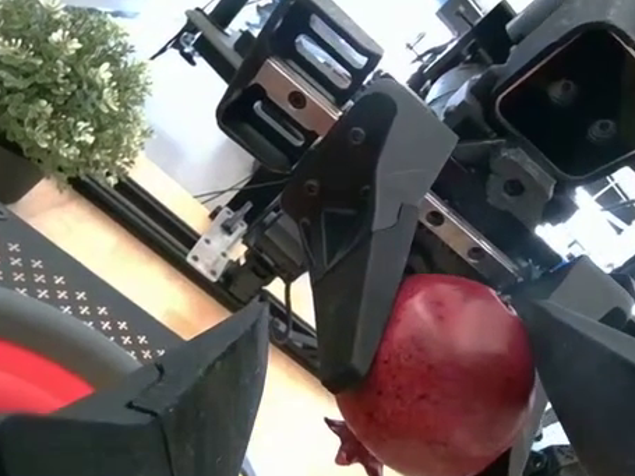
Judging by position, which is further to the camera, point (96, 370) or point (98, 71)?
point (98, 71)

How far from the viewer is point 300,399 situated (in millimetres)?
618

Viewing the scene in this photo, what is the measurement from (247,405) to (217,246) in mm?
602

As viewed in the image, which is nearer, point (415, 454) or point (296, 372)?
point (415, 454)

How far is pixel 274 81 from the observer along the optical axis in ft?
0.48

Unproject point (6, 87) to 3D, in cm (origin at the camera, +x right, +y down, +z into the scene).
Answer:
(-24.5, -11.9, 37.5)

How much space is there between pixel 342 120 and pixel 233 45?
1.05 m

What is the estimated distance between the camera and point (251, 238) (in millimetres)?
633

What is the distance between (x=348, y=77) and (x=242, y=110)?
0.04m

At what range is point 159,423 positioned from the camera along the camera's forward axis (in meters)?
0.06

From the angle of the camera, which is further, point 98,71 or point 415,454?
point 98,71

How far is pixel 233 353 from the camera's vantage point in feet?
0.28

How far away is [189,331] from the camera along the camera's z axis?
0.56 m

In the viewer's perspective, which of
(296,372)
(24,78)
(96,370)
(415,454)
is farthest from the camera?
(296,372)

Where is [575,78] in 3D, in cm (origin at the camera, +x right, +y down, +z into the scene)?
(7.8, -4.8, 13.0)

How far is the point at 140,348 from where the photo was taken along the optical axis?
309mm

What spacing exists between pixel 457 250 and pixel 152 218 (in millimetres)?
560

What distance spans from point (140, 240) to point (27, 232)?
0.981 feet

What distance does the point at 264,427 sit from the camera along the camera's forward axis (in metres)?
0.53

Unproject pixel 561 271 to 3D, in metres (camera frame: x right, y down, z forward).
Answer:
(0.077, 0.011, 0.137)

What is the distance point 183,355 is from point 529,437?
8.4cm

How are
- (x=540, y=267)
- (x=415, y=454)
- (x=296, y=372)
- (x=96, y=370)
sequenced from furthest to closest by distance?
(x=296, y=372)
(x=96, y=370)
(x=540, y=267)
(x=415, y=454)

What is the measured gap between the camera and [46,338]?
0.18 meters
